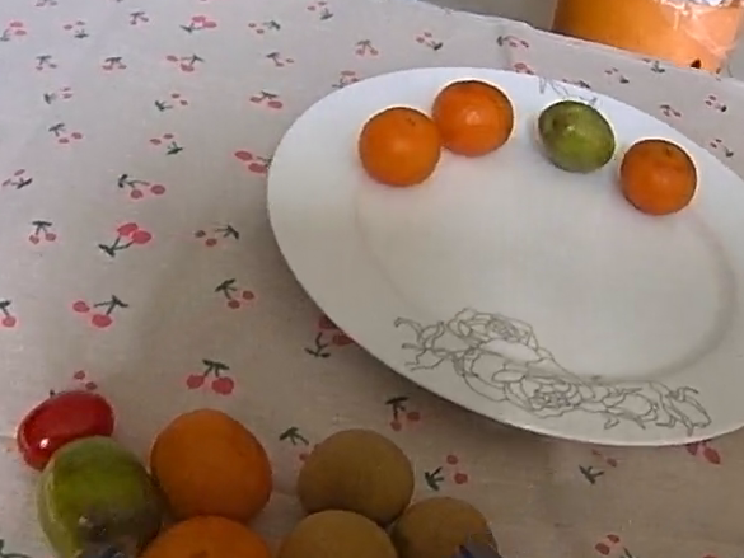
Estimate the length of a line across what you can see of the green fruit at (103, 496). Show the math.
True size ≈ 2.9 cm
Endpoints: (37, 503), (157, 492)
Apparent size = sqrt((157 - 37)^2 + (503 - 492)^2) = 121 px
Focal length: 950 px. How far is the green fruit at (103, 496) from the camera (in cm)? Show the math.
Distance = focal length * true size / apparent size = 950 * 2.9 / 121 = 22.8 cm
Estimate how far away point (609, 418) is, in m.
0.268
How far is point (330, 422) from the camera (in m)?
0.274
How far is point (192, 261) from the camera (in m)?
0.313
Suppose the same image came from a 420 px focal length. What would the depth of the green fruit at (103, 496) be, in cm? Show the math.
Distance = focal length * true size / apparent size = 420 * 2.9 / 121 = 10.1 cm
